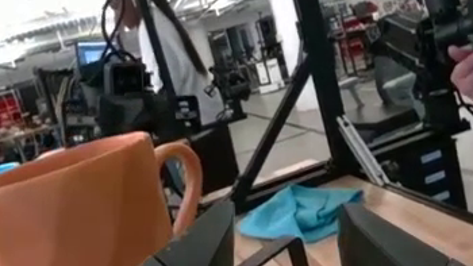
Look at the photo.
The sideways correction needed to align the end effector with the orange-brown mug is 86 millimetres to the left.
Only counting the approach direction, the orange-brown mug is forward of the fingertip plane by 60 millimetres.
